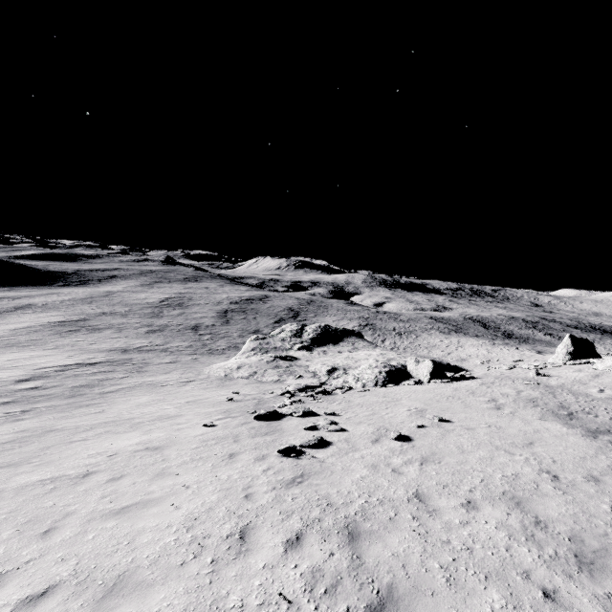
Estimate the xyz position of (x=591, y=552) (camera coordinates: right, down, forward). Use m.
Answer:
(5.23, 4.51, 5.60)

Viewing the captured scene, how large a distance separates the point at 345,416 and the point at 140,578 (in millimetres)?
10581

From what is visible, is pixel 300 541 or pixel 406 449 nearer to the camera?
pixel 300 541

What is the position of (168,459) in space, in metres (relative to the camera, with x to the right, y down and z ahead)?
(-4.49, 5.03, 10.02)

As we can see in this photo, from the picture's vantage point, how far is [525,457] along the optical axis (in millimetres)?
9453

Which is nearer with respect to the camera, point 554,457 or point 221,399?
point 554,457

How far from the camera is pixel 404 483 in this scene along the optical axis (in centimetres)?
798

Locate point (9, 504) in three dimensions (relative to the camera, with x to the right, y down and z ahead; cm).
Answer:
(-729, 487, 751)

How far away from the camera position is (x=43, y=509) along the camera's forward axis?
727cm

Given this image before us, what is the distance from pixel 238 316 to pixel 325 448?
65.6 metres

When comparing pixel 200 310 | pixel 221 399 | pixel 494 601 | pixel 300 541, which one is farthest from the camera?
pixel 200 310

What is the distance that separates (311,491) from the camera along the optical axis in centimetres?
773

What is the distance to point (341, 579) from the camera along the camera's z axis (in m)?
4.98

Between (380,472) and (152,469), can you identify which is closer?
(380,472)

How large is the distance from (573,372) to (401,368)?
39.9 ft

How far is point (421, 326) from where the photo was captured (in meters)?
78.2

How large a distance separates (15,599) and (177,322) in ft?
203

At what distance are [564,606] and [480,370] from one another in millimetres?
31877

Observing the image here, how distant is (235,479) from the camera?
8.46 meters

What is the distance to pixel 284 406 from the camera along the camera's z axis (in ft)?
55.0

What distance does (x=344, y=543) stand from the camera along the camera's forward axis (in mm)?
5801

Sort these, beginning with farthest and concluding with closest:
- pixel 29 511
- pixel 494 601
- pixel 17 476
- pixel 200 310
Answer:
pixel 200 310, pixel 17 476, pixel 29 511, pixel 494 601

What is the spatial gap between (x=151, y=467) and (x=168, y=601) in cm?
557
